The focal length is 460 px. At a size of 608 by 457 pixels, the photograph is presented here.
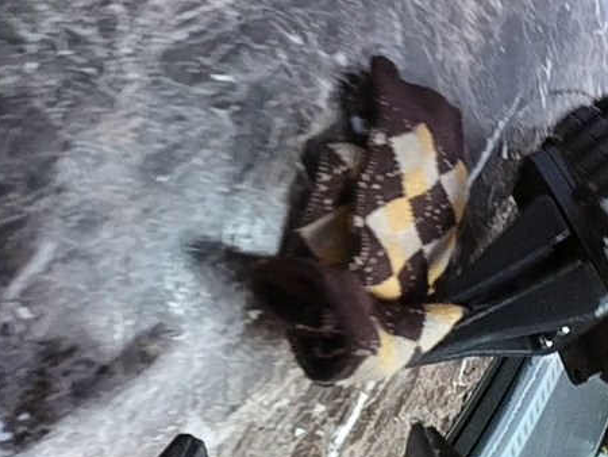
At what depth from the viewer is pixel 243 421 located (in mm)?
145

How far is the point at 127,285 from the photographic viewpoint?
0.12 m

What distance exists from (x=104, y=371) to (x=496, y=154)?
217 millimetres

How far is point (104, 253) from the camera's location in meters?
0.11

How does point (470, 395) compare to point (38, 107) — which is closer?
point (38, 107)

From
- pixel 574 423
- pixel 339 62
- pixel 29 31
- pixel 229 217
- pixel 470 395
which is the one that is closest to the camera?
pixel 29 31

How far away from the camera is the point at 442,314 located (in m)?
0.16

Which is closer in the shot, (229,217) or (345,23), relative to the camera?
(229,217)

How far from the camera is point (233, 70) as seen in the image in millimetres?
131

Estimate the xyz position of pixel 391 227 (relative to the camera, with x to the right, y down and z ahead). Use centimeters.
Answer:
(3.0, 0.0, 15.6)

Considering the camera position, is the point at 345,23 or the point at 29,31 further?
the point at 345,23

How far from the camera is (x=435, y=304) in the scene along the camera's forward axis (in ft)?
0.53

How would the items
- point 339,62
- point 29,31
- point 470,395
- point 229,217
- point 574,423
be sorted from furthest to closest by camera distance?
point 574,423 > point 470,395 > point 339,62 > point 229,217 > point 29,31

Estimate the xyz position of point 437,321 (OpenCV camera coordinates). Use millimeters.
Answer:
(47, 33, 159)

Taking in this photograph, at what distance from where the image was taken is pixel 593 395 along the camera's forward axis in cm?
47.1

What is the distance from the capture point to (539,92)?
0.28 m

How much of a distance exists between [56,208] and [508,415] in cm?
30.6

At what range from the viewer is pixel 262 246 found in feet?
0.47

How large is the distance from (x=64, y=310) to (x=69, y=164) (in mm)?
37

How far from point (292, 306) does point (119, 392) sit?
0.06 metres

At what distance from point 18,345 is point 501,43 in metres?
0.27

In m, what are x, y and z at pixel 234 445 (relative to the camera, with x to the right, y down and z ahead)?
(-0.023, 0.073, 0.143)
